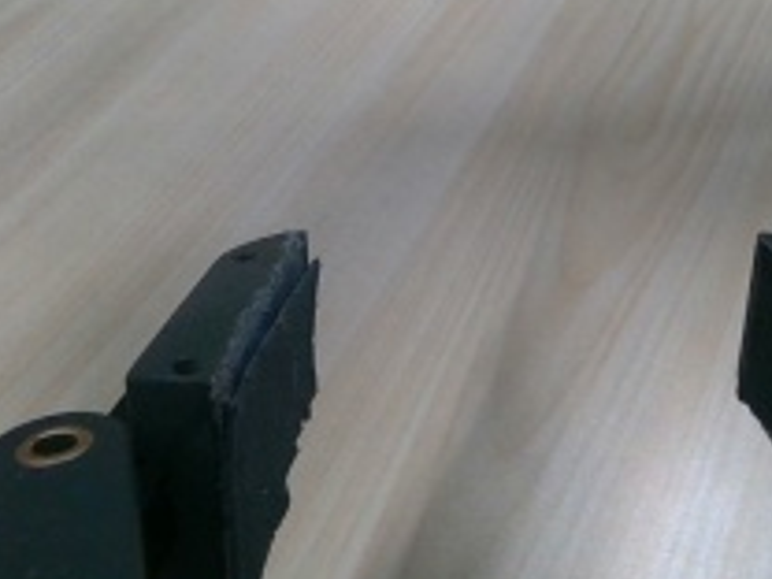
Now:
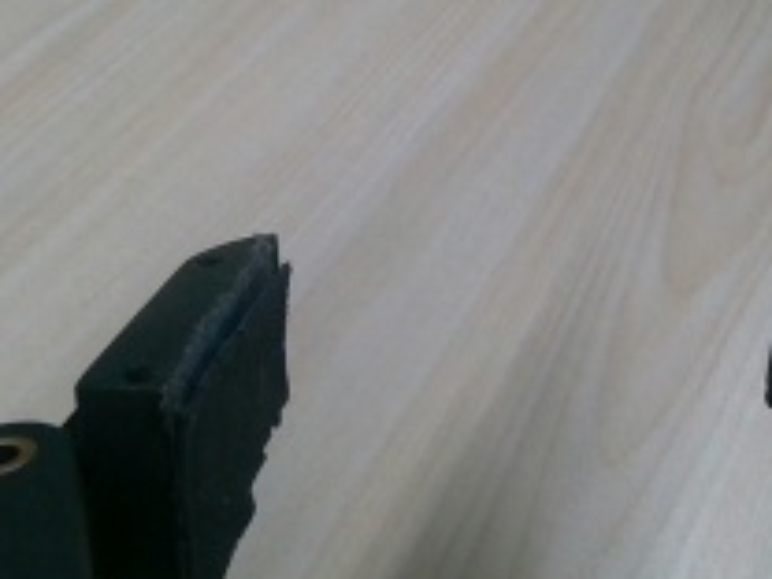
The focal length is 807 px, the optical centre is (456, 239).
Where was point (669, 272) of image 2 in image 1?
[565, 268]
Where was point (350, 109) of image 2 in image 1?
[254, 120]
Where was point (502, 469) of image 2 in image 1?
[399, 464]
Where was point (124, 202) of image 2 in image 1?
[26, 219]
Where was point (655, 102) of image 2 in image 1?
[555, 102]
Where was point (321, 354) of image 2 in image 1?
hidden
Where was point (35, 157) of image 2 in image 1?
out of view
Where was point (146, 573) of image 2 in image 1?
on the gripper
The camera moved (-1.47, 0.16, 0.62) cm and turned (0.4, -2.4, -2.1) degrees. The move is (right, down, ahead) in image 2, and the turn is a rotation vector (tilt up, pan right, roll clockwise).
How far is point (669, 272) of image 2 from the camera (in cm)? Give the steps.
In image 1: (565, 268)
Lens distortion: small
With the camera's turn undone = (565, 268) rotated by (-0.4, 2.4, 2.1) degrees = (598, 278)
Parallax in x = 598 - 669 = -71 px
Pixels from centre = 598 - 456 = 142 px
Depth = (focal length * move right - pixels from centre * move ahead) / parallax = (807 * (-1.47) - 142 * 0.62) / (-71) = (-1186.29 - 88.04) / (-71) = -1274.33 / (-71) = 17.9 cm
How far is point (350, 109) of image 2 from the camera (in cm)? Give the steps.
In image 1: (254, 120)
Lens distortion: small
With the camera's turn undone = (254, 120) rotated by (-0.4, 2.4, 2.1) degrees = (294, 120)
Parallax in x = 294 - 350 = -56 px
Pixels from centre = 294 - 456 = -162 px
Depth = (focal length * move right - pixels from centre * move ahead) / parallax = (807 * (-1.47) - (-162) * 0.62) / (-56) = (-1186.29 - (-100.44)) / (-56) = -1085.85 / (-56) = 19.4 cm
